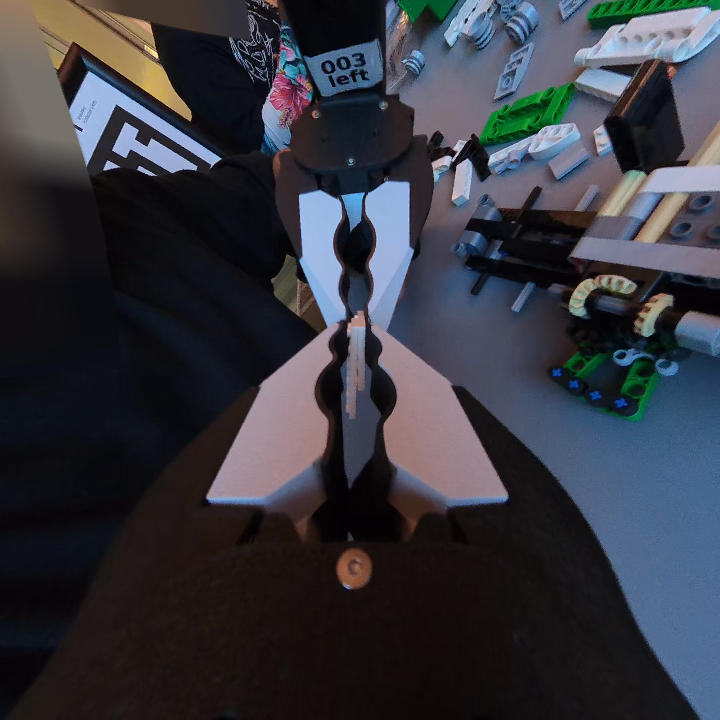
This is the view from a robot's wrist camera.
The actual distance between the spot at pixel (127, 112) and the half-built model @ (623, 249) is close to 73.6 centimeters.
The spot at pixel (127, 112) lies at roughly 50.9 centimeters from the camera.
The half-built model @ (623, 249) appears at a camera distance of 9.8 centimeters.
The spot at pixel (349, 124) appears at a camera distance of 17.8 centimeters.
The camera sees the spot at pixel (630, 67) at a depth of 15.9 centimeters.
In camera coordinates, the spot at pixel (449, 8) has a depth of 32.0 centimeters.
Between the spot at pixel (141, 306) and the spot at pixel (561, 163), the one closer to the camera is the spot at pixel (561, 163).
